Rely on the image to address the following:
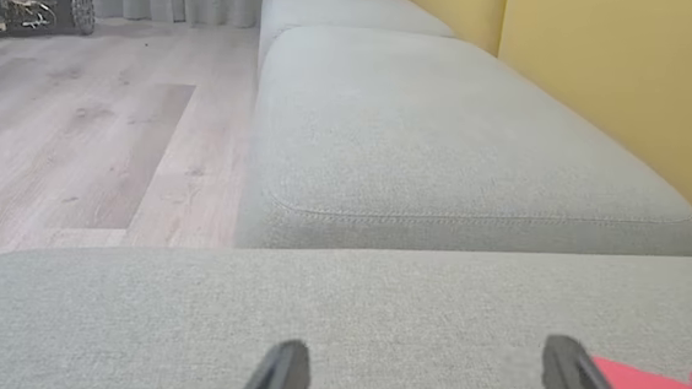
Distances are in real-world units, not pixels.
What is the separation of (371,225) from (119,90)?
74.98 inches

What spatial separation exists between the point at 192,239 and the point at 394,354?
100.3 centimetres

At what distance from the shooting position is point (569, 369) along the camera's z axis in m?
0.088

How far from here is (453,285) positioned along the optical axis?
0.425 meters

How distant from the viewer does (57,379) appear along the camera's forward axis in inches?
12.77

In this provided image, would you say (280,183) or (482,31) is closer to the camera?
(280,183)

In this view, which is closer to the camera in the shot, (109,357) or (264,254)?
(109,357)

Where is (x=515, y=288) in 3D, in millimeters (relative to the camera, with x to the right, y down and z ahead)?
(124, 68, 422)

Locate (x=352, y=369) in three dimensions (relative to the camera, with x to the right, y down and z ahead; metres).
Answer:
(0.004, 0.098, 0.327)

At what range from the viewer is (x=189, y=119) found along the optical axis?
204.9 centimetres

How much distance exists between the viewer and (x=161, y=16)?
12.328 feet

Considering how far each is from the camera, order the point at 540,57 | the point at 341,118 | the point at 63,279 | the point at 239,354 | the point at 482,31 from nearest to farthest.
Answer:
the point at 239,354 < the point at 63,279 < the point at 341,118 < the point at 540,57 < the point at 482,31

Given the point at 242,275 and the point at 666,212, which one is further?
the point at 666,212

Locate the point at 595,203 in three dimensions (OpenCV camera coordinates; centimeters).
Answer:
(29.4, 0.8, 68.5)

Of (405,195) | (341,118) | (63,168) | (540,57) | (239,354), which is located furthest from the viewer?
(63,168)

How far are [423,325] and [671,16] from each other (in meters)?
0.766

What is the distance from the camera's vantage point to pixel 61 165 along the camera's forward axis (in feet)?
5.321

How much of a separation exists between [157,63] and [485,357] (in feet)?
8.718

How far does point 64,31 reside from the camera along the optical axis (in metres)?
3.162

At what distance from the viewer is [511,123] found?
2.846 feet

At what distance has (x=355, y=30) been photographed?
4.976 feet

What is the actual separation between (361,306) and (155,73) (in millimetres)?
2397

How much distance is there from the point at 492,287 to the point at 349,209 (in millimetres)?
252
